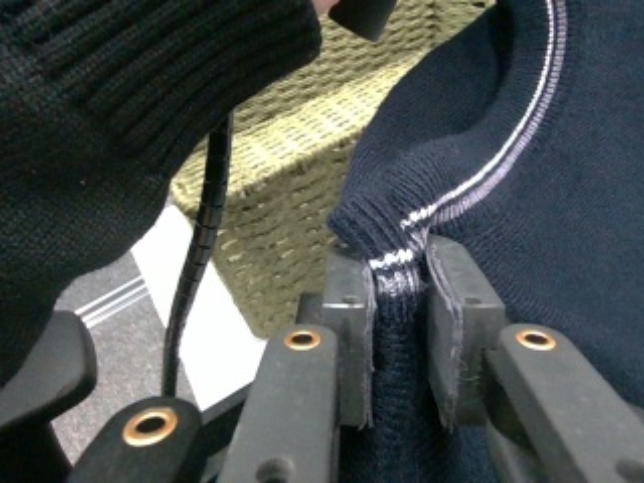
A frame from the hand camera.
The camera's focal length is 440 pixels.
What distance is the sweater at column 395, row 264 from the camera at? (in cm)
~9.5 cm.
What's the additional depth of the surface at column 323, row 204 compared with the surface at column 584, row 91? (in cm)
~11.3 cm.
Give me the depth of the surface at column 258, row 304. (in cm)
~27.6 cm.
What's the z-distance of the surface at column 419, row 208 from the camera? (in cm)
~10.7 cm.
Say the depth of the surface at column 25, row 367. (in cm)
~31.0 cm.
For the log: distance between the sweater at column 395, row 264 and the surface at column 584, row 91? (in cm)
~10.8 cm.
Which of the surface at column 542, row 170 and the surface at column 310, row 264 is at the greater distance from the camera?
The surface at column 310, row 264.
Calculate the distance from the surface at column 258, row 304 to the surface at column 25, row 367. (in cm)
~17.3 cm.
